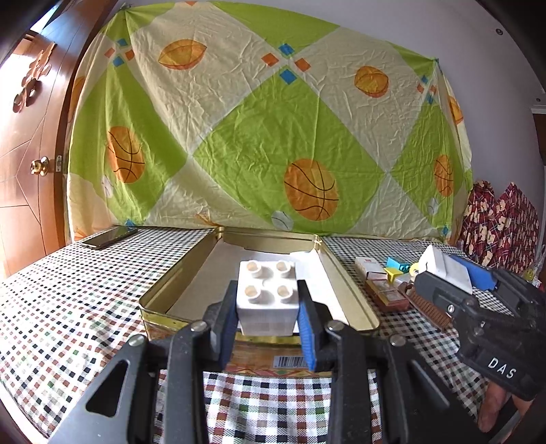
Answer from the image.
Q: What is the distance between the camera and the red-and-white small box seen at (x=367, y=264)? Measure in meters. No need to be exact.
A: It's 0.33 meters away.
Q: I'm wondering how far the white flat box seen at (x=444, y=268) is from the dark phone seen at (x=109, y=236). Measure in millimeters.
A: Looks like 582 millimeters.
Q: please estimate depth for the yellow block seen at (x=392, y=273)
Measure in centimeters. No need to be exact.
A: About 30 centimeters.
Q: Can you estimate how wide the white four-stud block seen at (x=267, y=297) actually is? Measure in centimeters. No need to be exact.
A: About 3 centimeters across.
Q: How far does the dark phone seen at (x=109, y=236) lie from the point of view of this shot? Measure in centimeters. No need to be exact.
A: The depth is 40 centimeters.
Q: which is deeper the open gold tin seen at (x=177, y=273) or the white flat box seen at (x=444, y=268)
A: The farther one is the open gold tin.
